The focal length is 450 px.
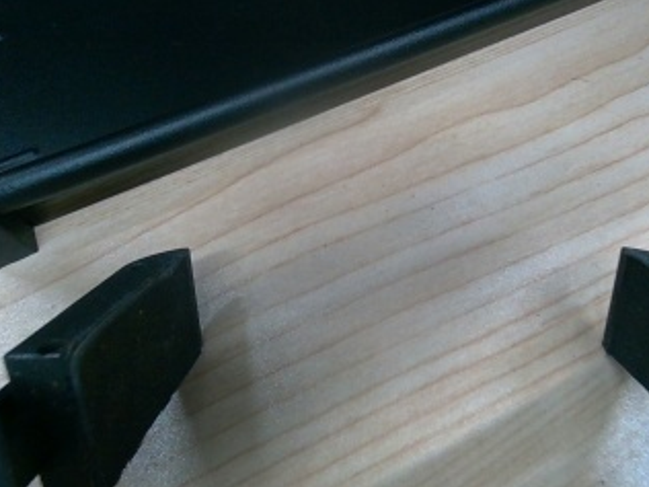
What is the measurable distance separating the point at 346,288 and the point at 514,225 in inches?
1.71

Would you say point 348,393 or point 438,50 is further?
point 438,50

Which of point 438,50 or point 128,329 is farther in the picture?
point 438,50

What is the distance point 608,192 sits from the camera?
10.7 centimetres

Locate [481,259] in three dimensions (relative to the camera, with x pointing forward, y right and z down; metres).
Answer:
(0.101, 0.036, 0.004)

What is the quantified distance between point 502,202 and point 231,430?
80 millimetres

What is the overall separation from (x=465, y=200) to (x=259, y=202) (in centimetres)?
5.1

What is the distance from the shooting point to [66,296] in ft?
0.334

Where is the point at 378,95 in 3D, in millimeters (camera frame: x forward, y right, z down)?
(124, 15, -41)

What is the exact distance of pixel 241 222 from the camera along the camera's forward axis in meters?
0.109

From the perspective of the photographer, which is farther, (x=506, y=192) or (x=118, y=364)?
(x=506, y=192)

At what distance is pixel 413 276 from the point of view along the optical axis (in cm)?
10.0

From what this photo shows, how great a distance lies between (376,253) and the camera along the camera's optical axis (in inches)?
4.06

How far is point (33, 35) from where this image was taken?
11.9cm

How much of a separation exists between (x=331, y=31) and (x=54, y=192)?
0.075 meters

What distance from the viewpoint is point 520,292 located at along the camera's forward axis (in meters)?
0.097

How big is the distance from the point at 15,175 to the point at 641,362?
12.6cm

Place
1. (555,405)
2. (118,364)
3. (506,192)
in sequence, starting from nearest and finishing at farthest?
(118,364) < (555,405) < (506,192)

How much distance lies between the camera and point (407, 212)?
0.107m

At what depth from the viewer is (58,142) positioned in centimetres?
10.4

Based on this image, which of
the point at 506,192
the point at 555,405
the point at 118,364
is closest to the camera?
the point at 118,364

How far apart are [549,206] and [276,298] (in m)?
0.070

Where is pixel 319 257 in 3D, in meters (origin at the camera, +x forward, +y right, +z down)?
(0.103, -0.001, 0.003)
